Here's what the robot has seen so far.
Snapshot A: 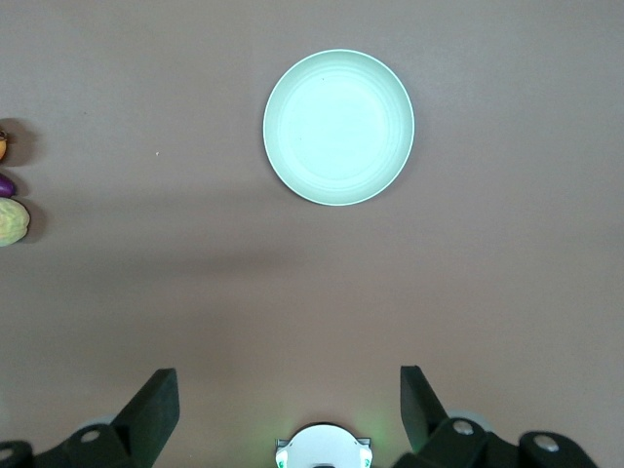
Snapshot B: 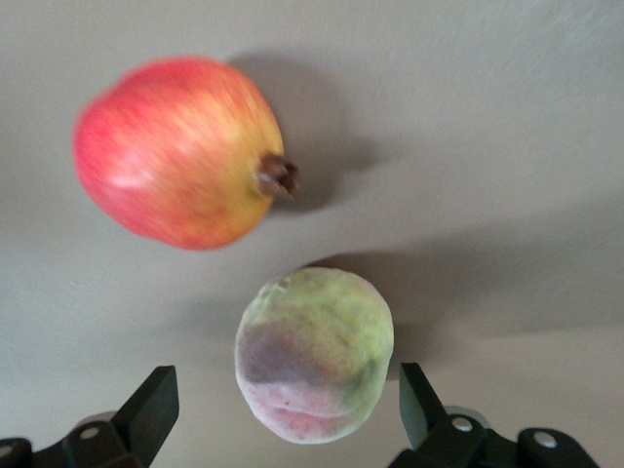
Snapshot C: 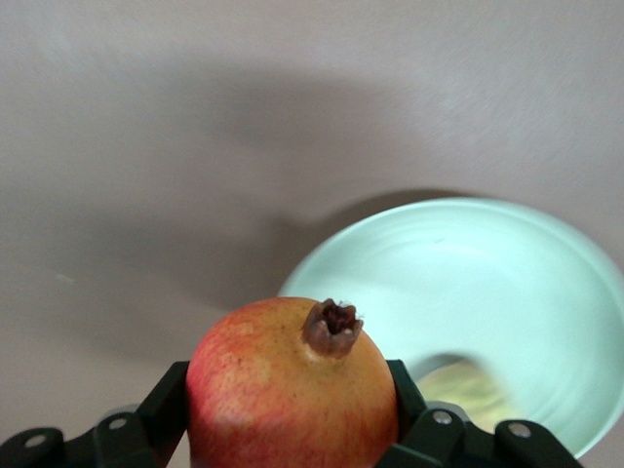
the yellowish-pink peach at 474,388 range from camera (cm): 25
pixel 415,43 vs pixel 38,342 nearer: pixel 415,43
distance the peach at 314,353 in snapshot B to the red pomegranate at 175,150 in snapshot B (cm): 9
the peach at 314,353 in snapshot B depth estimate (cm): 14
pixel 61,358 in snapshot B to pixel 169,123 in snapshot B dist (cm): 26
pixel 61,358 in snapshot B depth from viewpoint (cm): 29
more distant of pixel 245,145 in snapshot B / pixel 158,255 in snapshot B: pixel 158,255 in snapshot B
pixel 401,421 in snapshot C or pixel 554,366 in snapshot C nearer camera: pixel 401,421 in snapshot C
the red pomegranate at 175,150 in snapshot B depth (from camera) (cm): 12
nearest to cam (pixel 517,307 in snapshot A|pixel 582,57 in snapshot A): pixel 582,57 in snapshot A
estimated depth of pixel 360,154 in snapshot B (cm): 17
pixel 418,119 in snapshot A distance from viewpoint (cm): 58
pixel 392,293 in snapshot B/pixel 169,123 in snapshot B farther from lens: pixel 392,293 in snapshot B
